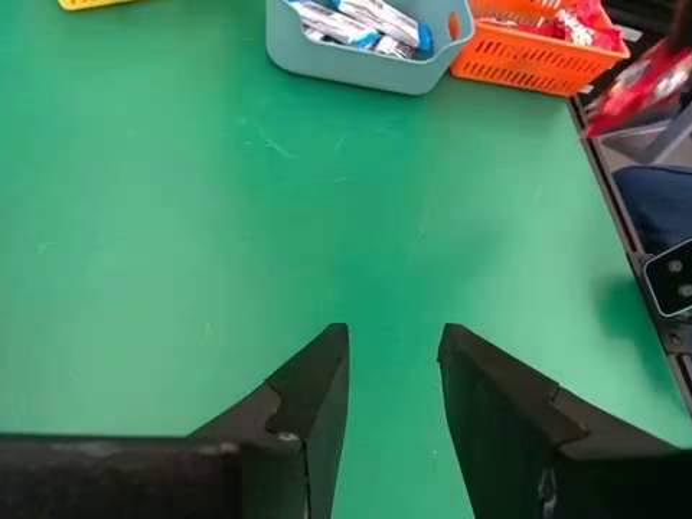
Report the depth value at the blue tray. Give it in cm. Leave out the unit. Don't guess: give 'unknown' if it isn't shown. 33.1
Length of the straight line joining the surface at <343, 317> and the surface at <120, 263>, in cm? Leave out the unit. 12.2
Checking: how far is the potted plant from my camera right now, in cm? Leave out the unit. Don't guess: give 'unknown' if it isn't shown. unknown
